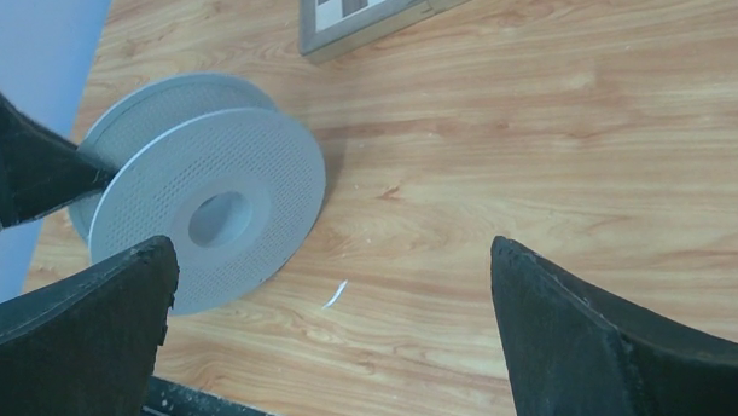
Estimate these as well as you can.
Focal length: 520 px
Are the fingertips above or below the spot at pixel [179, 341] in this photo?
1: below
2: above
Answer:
2
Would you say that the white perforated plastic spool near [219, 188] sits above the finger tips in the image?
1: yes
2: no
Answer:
1
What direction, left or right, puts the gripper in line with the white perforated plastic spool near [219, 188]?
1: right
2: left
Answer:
2
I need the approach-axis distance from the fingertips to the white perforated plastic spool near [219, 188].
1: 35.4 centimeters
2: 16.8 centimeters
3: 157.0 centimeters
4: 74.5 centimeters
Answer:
2
